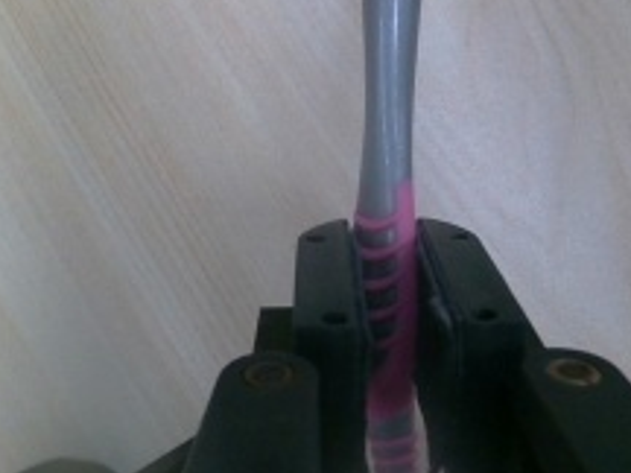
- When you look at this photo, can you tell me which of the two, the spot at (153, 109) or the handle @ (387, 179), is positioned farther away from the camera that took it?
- The spot at (153, 109).
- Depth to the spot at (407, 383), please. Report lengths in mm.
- 97 mm.
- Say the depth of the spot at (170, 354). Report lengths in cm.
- 16.4 cm.
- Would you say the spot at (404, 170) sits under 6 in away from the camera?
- Yes.
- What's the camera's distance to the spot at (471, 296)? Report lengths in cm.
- 8.0 cm.
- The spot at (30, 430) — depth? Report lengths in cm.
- 16.7 cm.
